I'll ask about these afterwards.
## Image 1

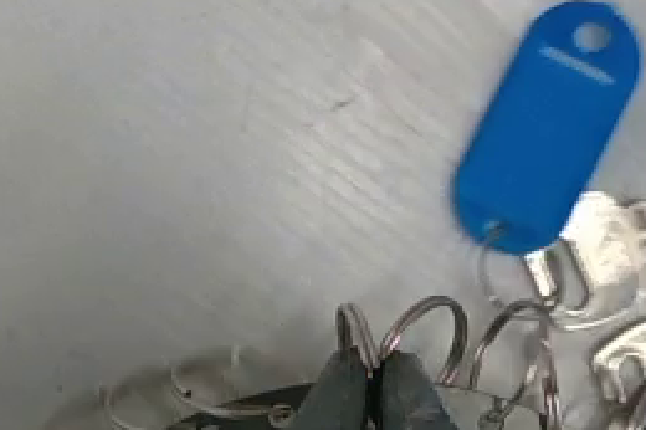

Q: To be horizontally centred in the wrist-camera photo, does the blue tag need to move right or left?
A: left
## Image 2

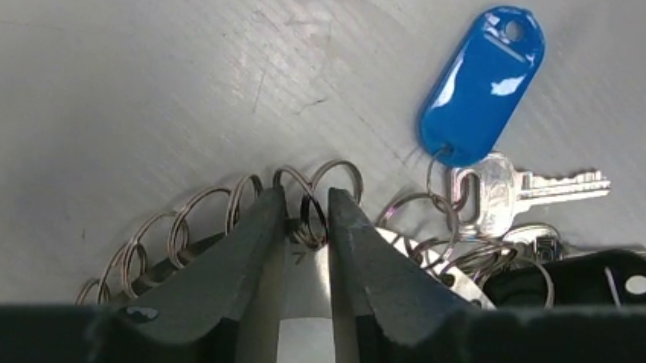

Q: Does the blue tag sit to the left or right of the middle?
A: right
